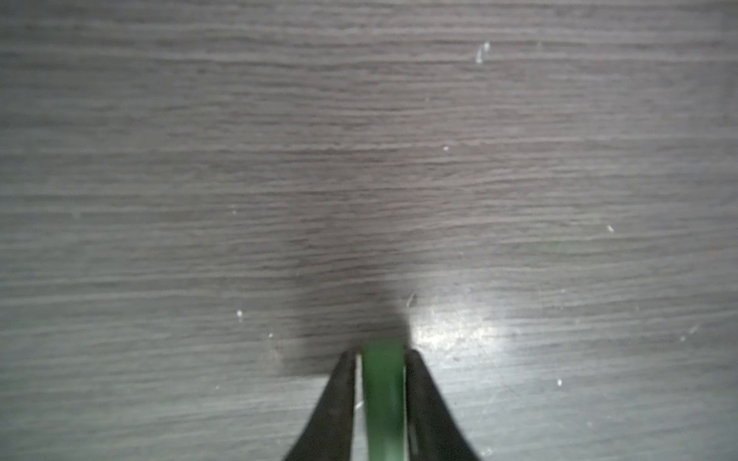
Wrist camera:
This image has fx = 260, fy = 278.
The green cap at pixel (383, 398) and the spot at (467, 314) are 41 millimeters apart.
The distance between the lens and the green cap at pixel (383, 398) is 84 millimeters.
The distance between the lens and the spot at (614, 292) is 102 millimeters.
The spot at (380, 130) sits 82 millimeters from the camera.
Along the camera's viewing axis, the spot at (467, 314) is 98 millimeters out.
